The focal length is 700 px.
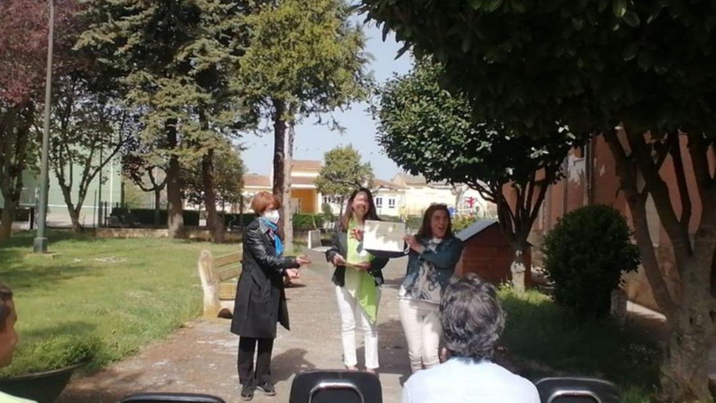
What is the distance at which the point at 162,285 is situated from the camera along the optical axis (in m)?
13.2

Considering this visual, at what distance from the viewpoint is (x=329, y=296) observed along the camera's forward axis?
1303 cm

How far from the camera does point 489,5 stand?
12.7 ft

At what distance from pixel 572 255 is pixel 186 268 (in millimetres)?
10644

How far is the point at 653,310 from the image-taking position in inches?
447

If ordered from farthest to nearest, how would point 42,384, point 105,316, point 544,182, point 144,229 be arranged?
point 144,229
point 544,182
point 105,316
point 42,384

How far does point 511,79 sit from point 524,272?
308 inches

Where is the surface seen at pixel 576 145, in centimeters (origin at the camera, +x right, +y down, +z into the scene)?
(315, -81, 1015)

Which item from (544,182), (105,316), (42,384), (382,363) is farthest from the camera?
(544,182)

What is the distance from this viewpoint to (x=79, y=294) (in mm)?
11609

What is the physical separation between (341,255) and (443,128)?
215 inches

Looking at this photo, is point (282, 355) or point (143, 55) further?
point (143, 55)

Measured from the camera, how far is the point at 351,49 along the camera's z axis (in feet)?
79.9

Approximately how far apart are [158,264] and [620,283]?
11927 mm

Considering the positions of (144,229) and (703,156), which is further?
(144,229)

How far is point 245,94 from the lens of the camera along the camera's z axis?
25817 mm

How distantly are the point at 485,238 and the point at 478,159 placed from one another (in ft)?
10.9

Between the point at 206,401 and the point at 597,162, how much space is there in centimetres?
1308

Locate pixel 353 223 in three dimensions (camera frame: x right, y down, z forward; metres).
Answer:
(-0.04, 0.19, 5.94)

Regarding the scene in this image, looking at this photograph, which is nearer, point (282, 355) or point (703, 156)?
point (703, 156)

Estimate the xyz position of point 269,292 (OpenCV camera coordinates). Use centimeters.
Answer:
(-75, 76, 594)

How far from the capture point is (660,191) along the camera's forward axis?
5.18 meters

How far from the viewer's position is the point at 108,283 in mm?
13227
